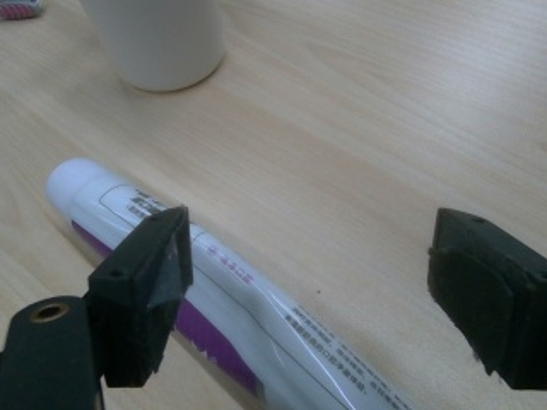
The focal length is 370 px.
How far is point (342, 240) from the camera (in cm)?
16.4
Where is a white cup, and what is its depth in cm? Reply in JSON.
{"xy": [159, 35], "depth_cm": 19.0}
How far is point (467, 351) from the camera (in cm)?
13.7
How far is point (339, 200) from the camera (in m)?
0.176
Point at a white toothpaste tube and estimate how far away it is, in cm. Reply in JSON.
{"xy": [248, 327], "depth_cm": 11.7}
